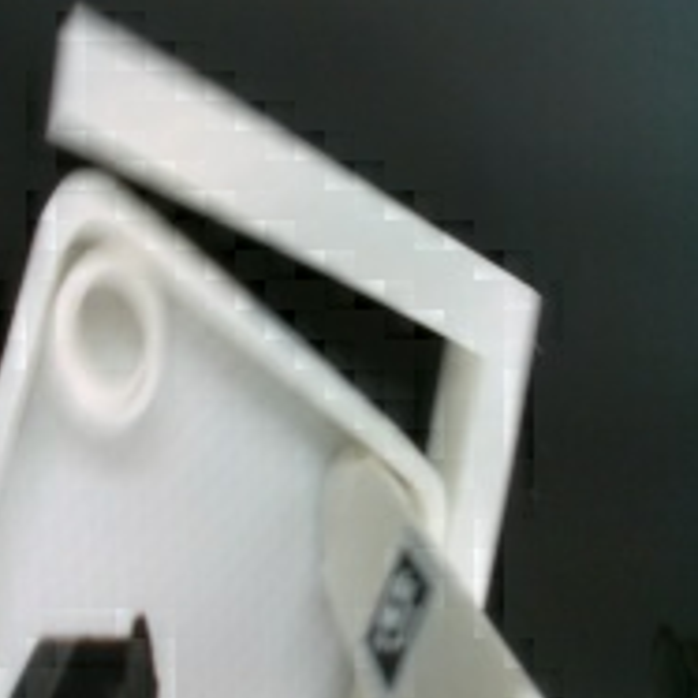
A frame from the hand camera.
| pixel 513,181 range from camera | 24.9 cm. |
| pixel 195,352/pixel 516,602 farther from lens | Pixel 516,602. |
| distance between pixel 516,602 and pixel 684,535 | 9.6 cm. |
| pixel 513,181 → pixel 472,490 length | 7.7 cm. |
| depth reading for pixel 472,490 | 23.0 cm. |
| depth to pixel 684,438 | 28.8 cm. |
| distance pixel 684,438 to pixel 195,352 | 23.4 cm. |
